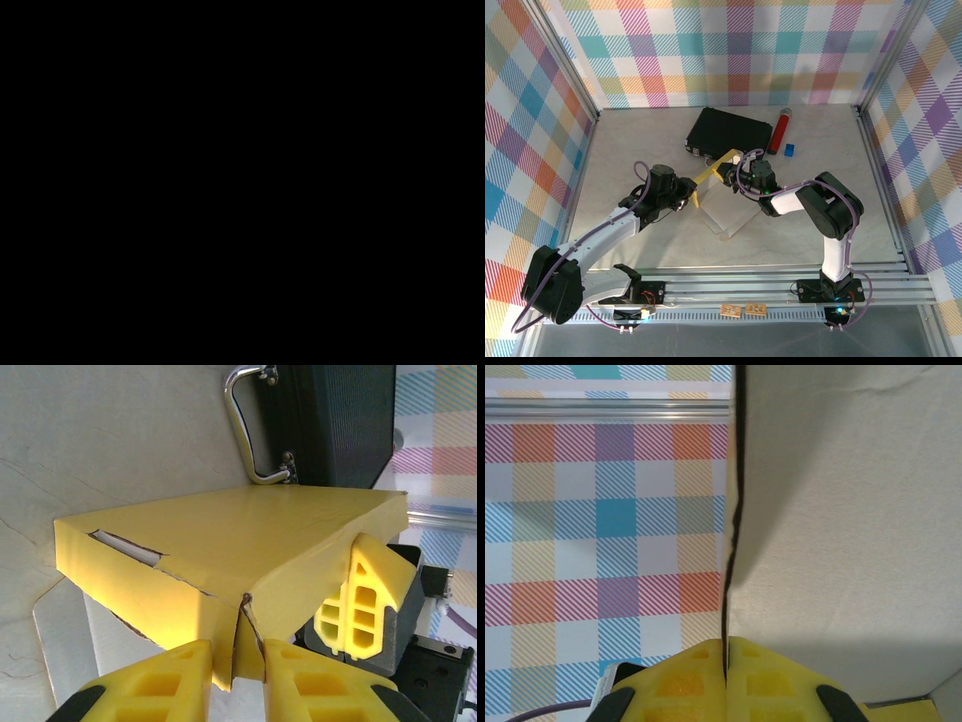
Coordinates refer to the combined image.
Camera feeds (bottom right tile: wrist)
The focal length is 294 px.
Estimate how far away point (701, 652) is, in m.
0.08
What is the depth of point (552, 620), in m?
0.61
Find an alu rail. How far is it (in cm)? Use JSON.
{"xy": [605, 412], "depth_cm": 64.6}
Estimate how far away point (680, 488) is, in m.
0.67
